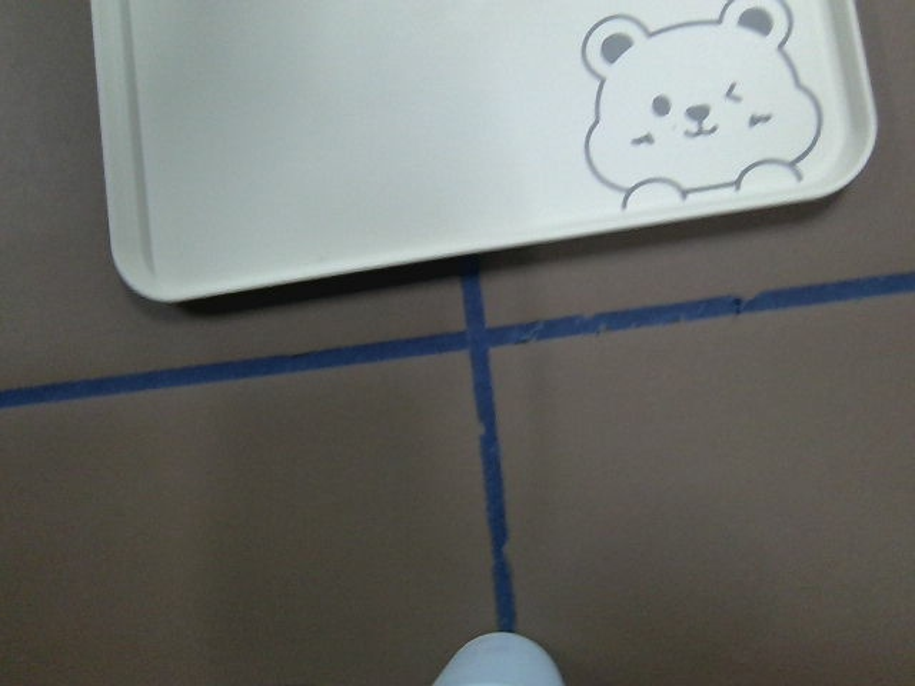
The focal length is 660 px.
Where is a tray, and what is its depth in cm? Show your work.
Location: (359, 143)
Edges: (103, 151), (871, 151)
Apparent size = 871 − 103 = 768 px
True size ≈ 39.0 cm
Depth = focal length × true size / apparent size = 660 × 39.0 / 768 = 33.5 cm
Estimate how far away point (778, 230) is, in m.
0.319
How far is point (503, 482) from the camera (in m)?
0.326
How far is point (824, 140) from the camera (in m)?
0.318
